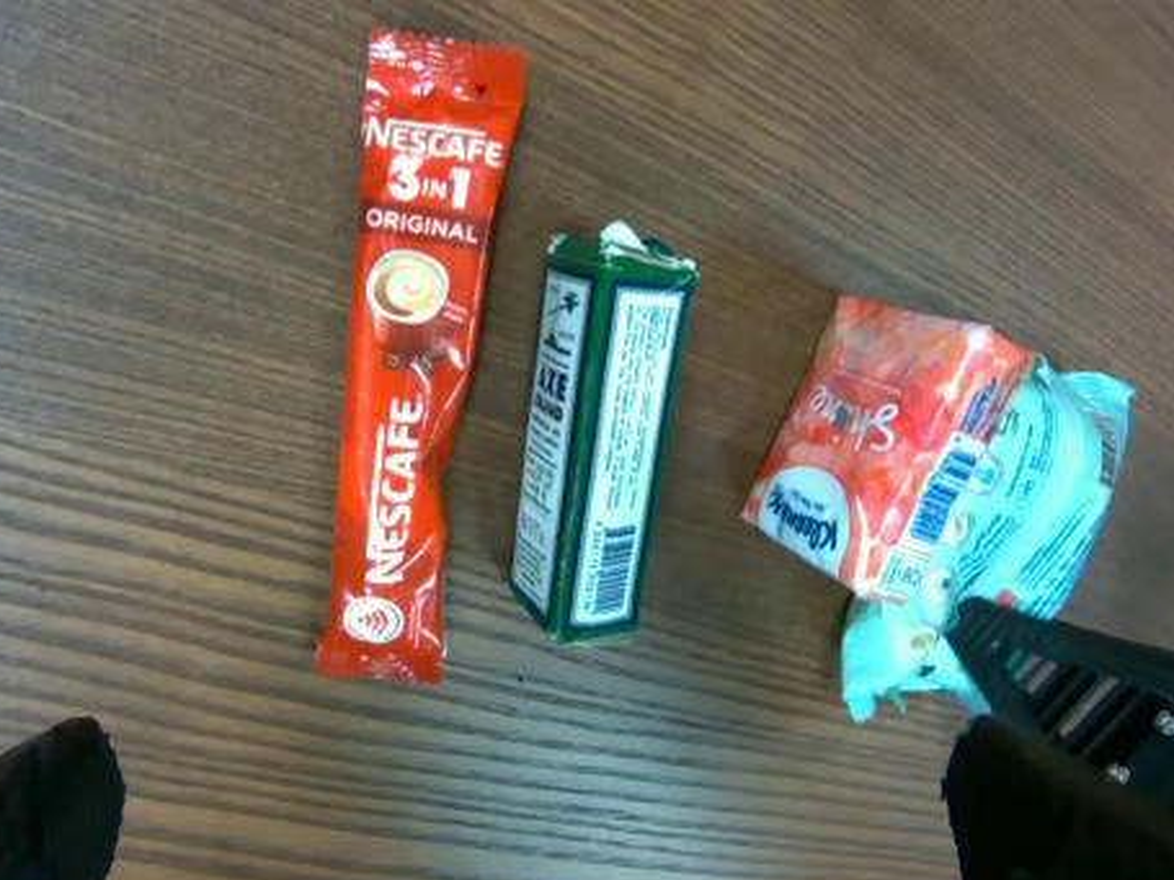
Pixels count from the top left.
The depth of the red-and-white packet is 213 mm.
The depth of the red Nescafe stick is 192 mm.
The depth of the green pack is 191 mm.
The green pack measures 35 mm across.
The real-world length of the green pack comes to approximately 101 mm.
